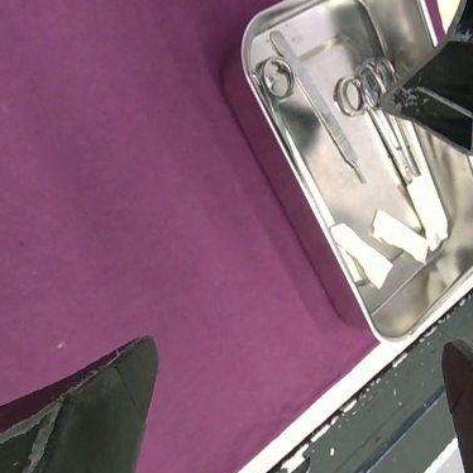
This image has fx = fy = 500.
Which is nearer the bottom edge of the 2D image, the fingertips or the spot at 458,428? The spot at 458,428.
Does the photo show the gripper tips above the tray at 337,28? No.
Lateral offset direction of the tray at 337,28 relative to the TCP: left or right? right
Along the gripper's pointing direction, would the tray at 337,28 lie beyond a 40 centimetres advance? No.
